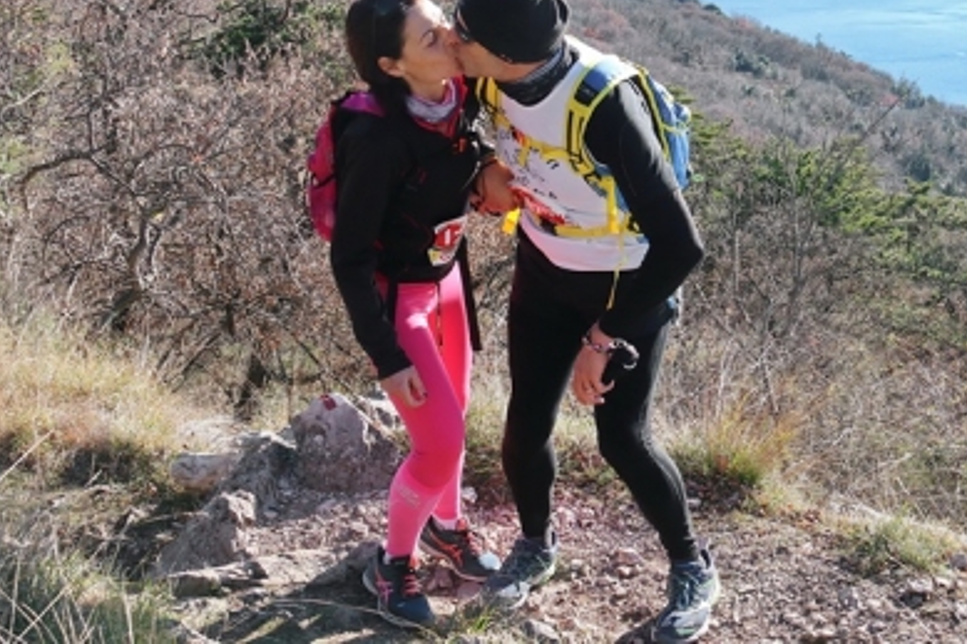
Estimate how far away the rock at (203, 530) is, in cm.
280.1
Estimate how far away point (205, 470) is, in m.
3.184
